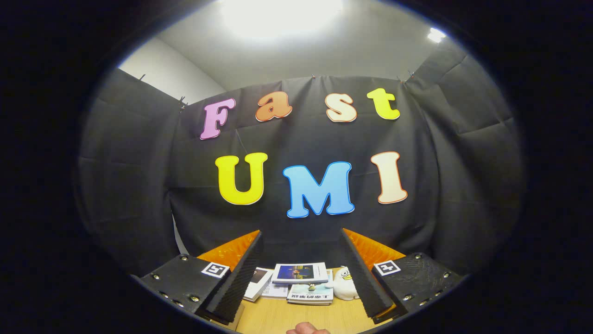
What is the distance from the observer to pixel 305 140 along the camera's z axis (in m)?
0.83

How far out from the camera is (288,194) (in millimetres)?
806

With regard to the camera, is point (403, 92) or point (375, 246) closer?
point (375, 246)

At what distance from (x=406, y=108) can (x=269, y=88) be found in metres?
0.96

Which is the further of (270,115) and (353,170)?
(270,115)

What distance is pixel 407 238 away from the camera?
0.61 metres

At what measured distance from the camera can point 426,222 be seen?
0.56 meters

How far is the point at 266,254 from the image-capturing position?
0.77 m

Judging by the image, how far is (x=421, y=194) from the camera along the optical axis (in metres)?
0.62

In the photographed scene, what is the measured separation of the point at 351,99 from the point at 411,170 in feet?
2.02

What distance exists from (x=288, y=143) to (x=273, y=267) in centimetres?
86.7

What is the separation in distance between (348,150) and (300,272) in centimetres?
73.3

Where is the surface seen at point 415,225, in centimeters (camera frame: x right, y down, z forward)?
(61.2, 32.5, 60.1)

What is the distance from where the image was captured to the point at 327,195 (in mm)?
777

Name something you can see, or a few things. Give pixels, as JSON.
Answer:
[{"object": "wooden table", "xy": [277, 318]}, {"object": "yellow beak", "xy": [349, 277]}]

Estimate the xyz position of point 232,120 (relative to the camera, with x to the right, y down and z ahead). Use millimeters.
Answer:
(-482, -418, 923)

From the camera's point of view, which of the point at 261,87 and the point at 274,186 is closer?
the point at 274,186

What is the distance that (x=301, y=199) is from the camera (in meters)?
0.79
